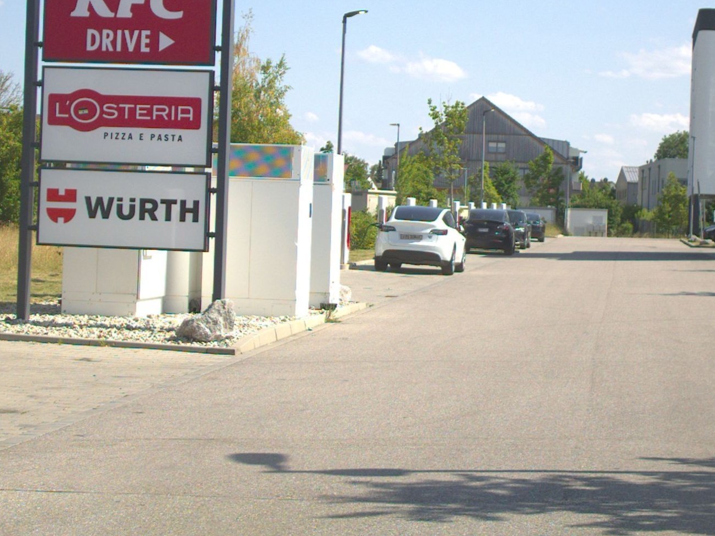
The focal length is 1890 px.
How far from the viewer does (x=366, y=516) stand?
31.6 ft

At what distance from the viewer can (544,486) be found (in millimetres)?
10531

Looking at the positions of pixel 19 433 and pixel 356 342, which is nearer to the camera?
pixel 19 433

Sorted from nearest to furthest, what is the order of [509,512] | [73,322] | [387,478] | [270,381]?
1. [509,512]
2. [387,478]
3. [270,381]
4. [73,322]

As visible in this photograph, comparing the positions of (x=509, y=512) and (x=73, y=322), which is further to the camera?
(x=73, y=322)

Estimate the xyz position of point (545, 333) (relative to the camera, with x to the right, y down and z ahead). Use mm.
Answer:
(2307, 801, 23226)

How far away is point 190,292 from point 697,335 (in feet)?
21.5

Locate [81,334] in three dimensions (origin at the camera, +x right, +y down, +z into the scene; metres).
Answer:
(-3.01, 0.72, 20.65)

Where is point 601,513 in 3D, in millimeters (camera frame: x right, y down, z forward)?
(1257, 1257, 9765)

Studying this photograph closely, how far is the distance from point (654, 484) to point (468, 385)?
6079 mm

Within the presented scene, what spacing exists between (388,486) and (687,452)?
2527 mm

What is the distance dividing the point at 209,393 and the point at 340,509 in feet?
20.1

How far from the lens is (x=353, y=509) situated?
979cm

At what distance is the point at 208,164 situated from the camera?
70.3ft

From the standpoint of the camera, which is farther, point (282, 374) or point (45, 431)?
point (282, 374)

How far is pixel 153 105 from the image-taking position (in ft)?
70.6

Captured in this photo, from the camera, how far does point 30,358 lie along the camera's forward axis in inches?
725

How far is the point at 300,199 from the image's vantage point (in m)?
24.4

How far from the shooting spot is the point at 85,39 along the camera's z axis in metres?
21.6

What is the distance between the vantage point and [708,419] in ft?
46.9

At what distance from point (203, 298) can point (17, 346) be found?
5425 mm

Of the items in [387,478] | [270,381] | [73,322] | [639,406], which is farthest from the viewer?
[73,322]

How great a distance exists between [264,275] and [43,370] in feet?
24.1
